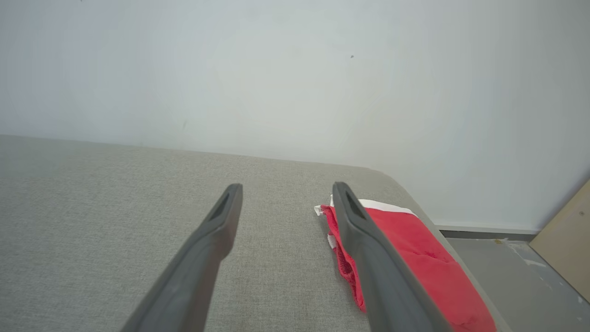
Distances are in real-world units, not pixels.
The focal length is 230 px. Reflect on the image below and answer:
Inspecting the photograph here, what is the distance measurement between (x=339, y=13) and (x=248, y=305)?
53.5 centimetres

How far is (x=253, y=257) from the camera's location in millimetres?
244

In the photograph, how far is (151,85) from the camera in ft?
1.650

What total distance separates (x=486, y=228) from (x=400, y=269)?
3.179 feet

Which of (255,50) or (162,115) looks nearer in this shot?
(255,50)

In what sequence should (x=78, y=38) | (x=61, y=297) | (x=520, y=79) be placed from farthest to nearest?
1. (x=520, y=79)
2. (x=78, y=38)
3. (x=61, y=297)

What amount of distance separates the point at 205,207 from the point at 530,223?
1.093 meters

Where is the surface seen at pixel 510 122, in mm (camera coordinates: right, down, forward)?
(573, -161, 584)

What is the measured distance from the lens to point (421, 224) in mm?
310

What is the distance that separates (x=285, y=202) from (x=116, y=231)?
0.202 m

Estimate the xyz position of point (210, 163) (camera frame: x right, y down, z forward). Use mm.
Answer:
(-152, -36, 400)

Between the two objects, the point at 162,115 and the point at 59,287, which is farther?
the point at 162,115

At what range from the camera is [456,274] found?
0.805ft

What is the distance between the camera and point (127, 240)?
0.235 metres

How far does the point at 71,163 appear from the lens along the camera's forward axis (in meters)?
0.333

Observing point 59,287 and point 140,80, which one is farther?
point 140,80

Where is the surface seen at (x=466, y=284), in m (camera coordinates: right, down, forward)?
(0.181, 0.108, 0.235)

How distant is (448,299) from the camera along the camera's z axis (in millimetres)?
209

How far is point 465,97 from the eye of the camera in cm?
54.7

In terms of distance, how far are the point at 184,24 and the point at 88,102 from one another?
300mm

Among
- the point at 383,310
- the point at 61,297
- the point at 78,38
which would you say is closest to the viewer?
the point at 383,310

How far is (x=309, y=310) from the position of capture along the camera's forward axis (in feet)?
0.686

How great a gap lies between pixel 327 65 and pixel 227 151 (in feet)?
1.050
